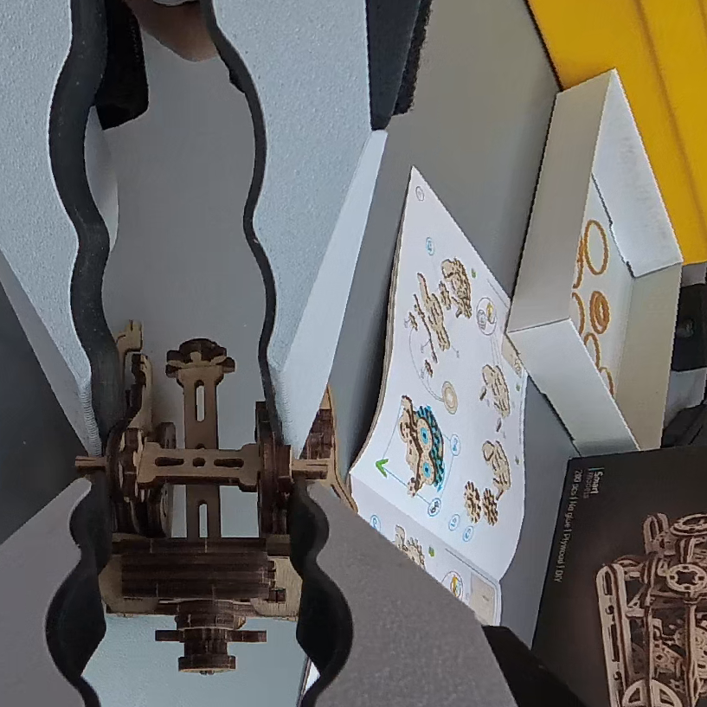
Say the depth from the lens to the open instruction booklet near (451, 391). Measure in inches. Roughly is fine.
approx. 14 inches
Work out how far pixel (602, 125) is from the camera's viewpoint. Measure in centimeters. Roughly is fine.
approx. 48 centimeters
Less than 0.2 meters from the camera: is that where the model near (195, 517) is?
yes
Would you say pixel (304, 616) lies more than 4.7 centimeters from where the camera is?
yes
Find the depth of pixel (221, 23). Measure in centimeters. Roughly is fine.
approx. 13 centimeters
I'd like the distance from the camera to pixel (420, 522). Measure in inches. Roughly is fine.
approx. 12 inches
